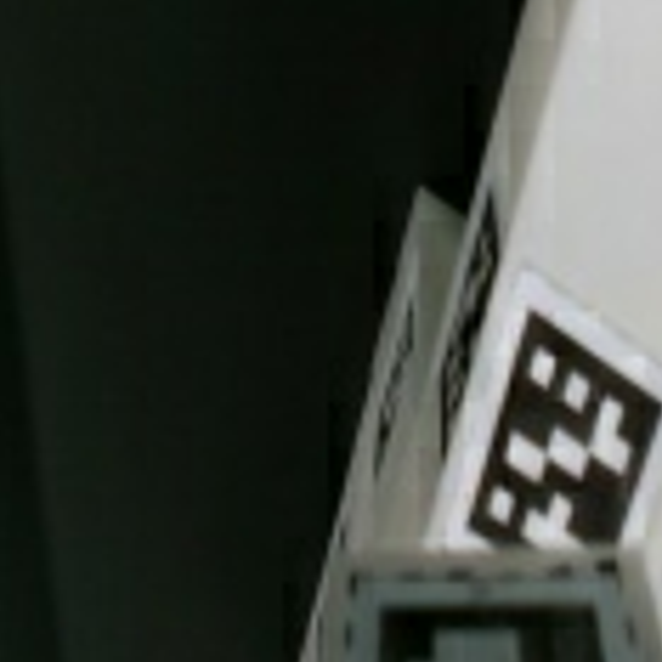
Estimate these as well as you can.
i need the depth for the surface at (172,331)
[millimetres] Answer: About 228 millimetres.
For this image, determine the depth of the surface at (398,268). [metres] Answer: About 0.215 metres.
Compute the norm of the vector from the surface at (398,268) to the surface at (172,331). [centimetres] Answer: About 5.8 centimetres.
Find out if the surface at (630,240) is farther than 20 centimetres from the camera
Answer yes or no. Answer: No.
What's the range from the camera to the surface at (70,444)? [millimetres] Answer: About 238 millimetres.
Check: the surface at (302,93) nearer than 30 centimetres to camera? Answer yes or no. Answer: Yes.
